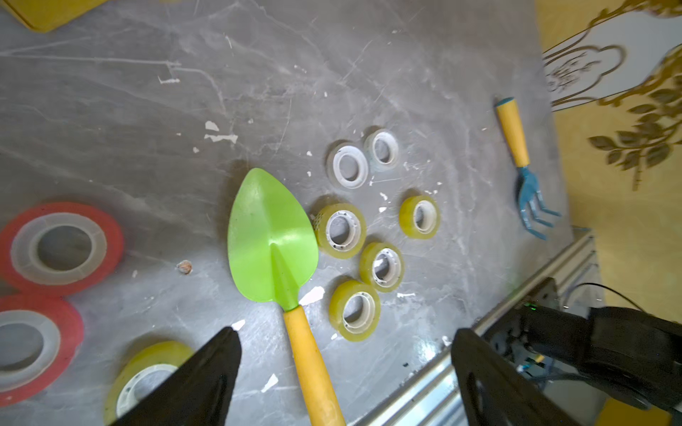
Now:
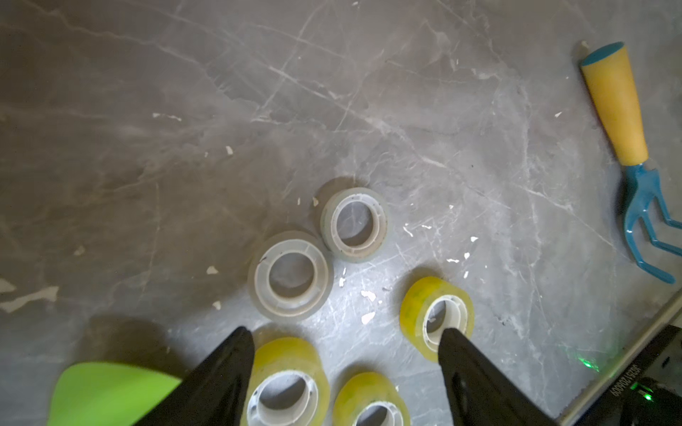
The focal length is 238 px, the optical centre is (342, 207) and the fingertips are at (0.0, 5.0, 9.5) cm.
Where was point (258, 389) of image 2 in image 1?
[329, 221]
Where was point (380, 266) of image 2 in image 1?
[391, 181]
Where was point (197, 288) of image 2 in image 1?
[301, 160]
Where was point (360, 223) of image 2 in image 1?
[383, 154]
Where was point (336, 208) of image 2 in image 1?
[374, 138]
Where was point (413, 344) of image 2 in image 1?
[405, 233]
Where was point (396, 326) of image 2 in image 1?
[396, 220]
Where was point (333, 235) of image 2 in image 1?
[372, 151]
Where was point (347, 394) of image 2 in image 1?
[370, 247]
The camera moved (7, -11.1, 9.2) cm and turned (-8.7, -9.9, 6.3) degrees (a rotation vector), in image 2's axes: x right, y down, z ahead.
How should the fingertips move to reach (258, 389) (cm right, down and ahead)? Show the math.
In image 1: (329, 221)
Lens distortion: small
Without the rotation = (329, 221) rotated by (8.7, 9.9, -6.3) degrees = (370, 184)
Disparity in y = 184 - 389 = -205 px
Pixels from centre = 184 - 207 = -23 px
Depth = (focal length * move down - pixels from centre * move ahead) / disparity = (238 * (-11.1) - (-23) * 9.2) / (-205) = (-2641.8 - (-211.6)) / (-205) = -2430.2 / (-205) = 11.9 cm
Right of the camera: about -4.2 cm
Down from the camera: about 8.6 cm
From the fingertips = (right, down, depth) - fingertips = (-4.2, 8.6, 11.9) - (0.0, 5.0, 9.5) = (-4.2, 3.6, 2.4) cm
Between the fingers? no
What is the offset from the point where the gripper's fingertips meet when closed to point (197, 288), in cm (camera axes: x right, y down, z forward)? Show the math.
In image 1: (301, 160)
Lens distortion: small
Without the rotation = (301, 160) rotated by (8.7, 9.9, -6.3) degrees = (335, 125)
Disparity in y = 125 - 288 = -163 px
Pixels from centre = 125 - 207 = -82 px
Depth = (focal length * move down - pixels from centre * move ahead) / disparity = (238 * (-11.1) - (-82) * 9.2) / (-163) = (-2641.8 - (-754.4)) / (-163) = -1887.4 / (-163) = 11.6 cm
Right of the camera: about -7.1 cm
Down from the camera: about 3.7 cm
From the fingertips = (right, down, depth) - fingertips = (-7.1, 3.7, 11.6) - (0.0, 5.0, 9.5) = (-7.1, -1.3, 2.1) cm
Between the fingers? no
